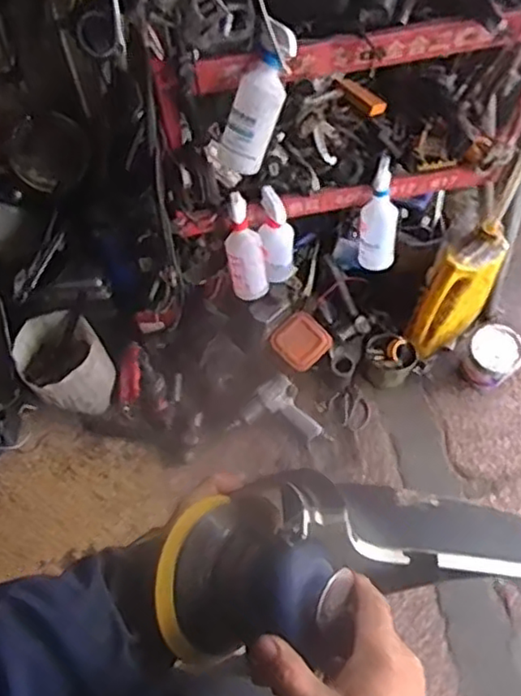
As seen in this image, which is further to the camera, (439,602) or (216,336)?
(216,336)

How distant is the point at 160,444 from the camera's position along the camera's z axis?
1.546 metres

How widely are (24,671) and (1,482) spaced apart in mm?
1228

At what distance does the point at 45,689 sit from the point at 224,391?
118.6cm

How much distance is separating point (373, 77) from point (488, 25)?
1.237ft

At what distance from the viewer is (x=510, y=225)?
1.562 m

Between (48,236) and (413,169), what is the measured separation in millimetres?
784

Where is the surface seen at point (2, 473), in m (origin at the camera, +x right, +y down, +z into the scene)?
(-0.620, 0.301, 1.526)

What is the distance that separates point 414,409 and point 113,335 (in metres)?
0.760

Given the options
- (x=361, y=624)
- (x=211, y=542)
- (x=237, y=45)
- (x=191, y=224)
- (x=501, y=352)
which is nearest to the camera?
(x=361, y=624)

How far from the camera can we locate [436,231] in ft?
5.216

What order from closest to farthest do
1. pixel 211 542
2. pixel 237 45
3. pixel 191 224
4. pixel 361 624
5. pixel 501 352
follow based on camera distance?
pixel 361 624 → pixel 211 542 → pixel 237 45 → pixel 191 224 → pixel 501 352

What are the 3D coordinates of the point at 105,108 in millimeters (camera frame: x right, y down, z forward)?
(-320, -491, 1381)

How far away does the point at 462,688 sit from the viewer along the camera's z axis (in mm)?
1329

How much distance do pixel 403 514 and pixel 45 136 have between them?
1233 millimetres

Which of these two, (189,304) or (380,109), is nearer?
(380,109)

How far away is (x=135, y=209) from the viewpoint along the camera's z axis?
1298 millimetres

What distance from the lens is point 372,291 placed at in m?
1.645

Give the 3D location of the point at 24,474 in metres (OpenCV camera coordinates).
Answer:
(-0.565, 0.304, 1.522)

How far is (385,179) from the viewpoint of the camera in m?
1.318

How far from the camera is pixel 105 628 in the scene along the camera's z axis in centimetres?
41.0

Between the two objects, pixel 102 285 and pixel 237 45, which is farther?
pixel 102 285

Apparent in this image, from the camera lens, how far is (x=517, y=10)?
42.65 inches
